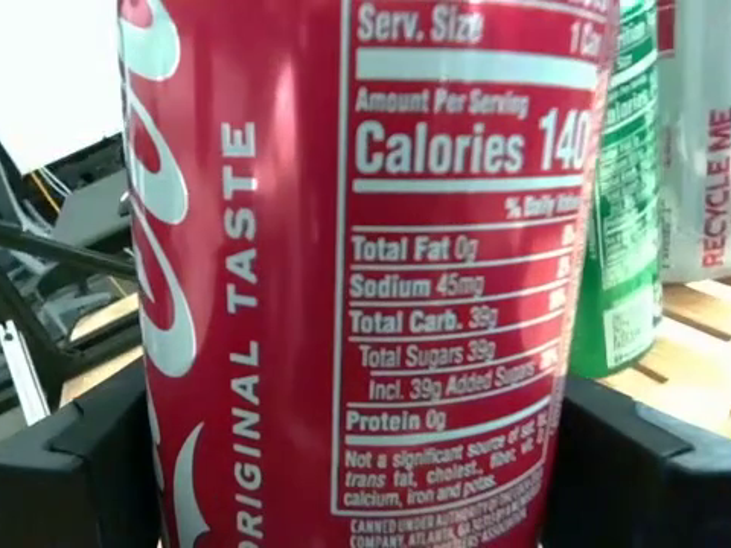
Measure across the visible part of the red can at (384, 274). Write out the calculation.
Physical size ≈ 5.9 cm
Edge pixels: (137, 274), (577, 274)
Size in pixels = 577 − 137 = 440 px
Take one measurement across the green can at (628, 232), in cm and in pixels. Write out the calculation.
Physical size ≈ 10.2 cm
Edge pixels: (609, 374), (656, 33)
Size in pixels = √((656 − 609)² + (374 − 33)²) = 344 px
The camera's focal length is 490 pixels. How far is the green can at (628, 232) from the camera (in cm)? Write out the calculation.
Depth = focal length × physical size ÷ size in pixels = 490 × 10.2 ÷ 344 = 14.5 cm
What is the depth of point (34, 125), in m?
2.804
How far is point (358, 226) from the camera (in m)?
0.053
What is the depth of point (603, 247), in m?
0.144
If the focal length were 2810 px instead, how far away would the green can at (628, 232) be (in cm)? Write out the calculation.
Depth = focal length × physical size ÷ size in pixels = 2810 × 10.2 ÷ 344 = 83.3 cm
